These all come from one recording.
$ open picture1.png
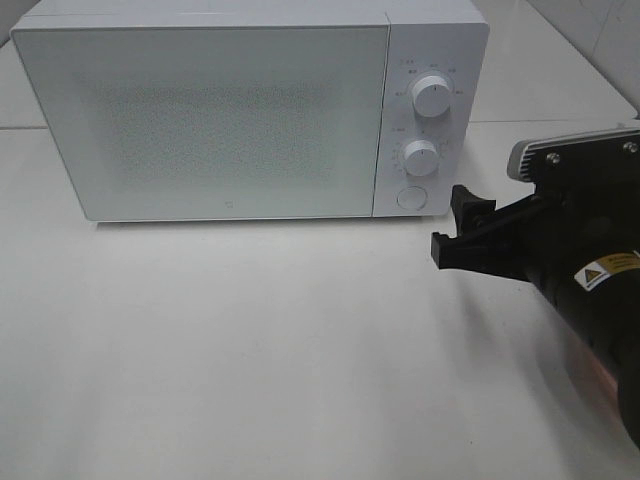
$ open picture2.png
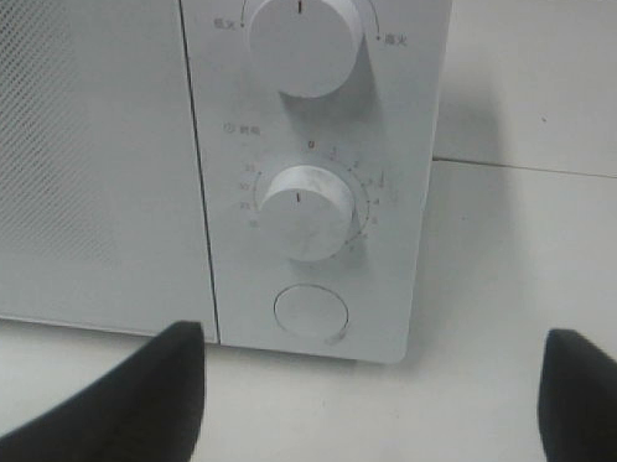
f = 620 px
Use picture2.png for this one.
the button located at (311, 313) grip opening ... 35 mm
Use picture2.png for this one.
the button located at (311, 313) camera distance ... 294 mm
